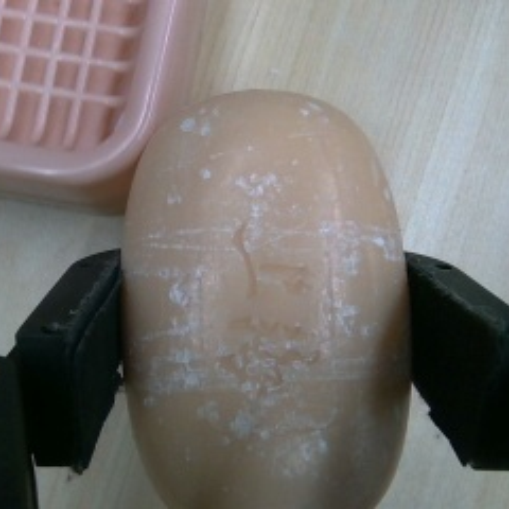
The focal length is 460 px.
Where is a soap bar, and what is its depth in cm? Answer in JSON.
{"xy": [266, 297], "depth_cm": 7.5}
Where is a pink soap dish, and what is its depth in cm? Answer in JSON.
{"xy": [13, 92], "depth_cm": 12.1}
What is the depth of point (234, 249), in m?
0.077
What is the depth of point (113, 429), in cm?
13.1
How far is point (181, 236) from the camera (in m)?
0.079
